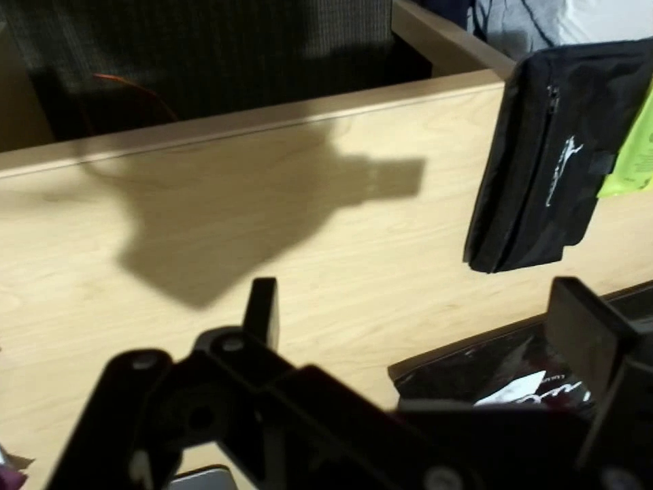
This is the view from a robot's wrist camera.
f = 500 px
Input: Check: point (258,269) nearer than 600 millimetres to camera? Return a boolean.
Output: True
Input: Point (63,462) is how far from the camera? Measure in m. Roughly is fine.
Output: 0.08 metres
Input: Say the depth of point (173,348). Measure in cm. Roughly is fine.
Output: 38 centimetres
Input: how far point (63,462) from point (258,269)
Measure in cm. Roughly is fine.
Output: 28 centimetres
